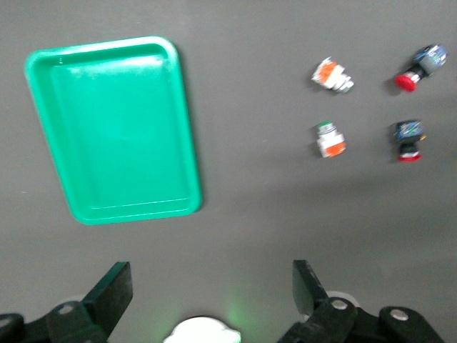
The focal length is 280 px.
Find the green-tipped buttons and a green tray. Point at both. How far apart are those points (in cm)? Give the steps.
Green-tipped buttons: at (330, 140), depth ≈ 51.0 cm
Green tray: at (114, 129), depth ≈ 53.0 cm
Offset across the image ≈ 40.7 cm
Depth offset = 53.0 - 51.0 = 2.0 cm
Straight-line distance = √(offset across the image² + depth offset²) = √(40.7² + 2.0²) = 40.7 cm
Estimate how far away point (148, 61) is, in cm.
49.1
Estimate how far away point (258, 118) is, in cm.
52.4
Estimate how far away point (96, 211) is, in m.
0.572
